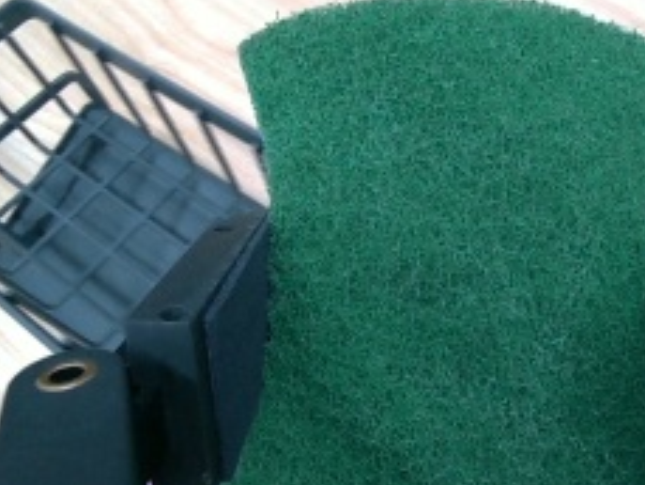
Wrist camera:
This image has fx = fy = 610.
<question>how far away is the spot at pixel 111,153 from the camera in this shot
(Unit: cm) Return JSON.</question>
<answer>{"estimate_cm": 31.4}</answer>
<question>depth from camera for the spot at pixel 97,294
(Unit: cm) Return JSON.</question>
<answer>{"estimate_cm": 28.8}</answer>
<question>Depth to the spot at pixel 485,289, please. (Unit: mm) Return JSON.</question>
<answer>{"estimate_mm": 77}</answer>
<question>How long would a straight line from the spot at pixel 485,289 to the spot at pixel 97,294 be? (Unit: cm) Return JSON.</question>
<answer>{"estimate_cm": 24.3}</answer>
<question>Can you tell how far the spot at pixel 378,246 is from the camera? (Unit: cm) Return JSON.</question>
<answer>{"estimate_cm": 8.0}</answer>
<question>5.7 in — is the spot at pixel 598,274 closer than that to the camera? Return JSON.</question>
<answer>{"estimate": true}</answer>
